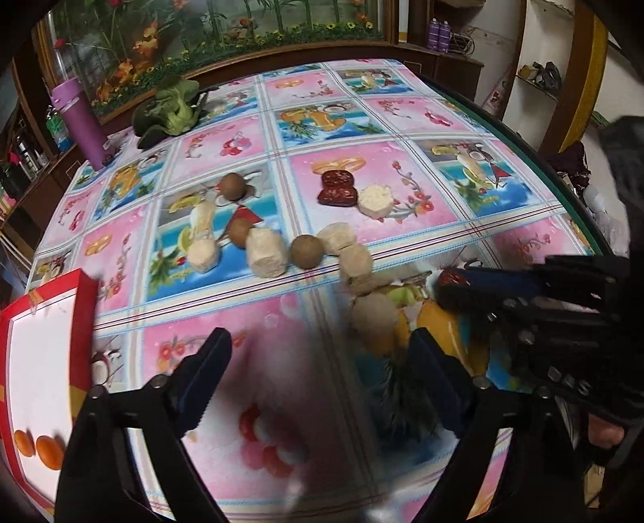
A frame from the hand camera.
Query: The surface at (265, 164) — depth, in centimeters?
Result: 22.8
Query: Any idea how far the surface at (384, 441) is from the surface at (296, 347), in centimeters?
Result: 7.4
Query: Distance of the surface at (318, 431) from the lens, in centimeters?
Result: 10.8
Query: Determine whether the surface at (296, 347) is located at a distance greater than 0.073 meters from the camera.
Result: Yep
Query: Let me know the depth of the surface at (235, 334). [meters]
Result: 0.141
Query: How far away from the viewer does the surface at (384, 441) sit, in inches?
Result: 4.0
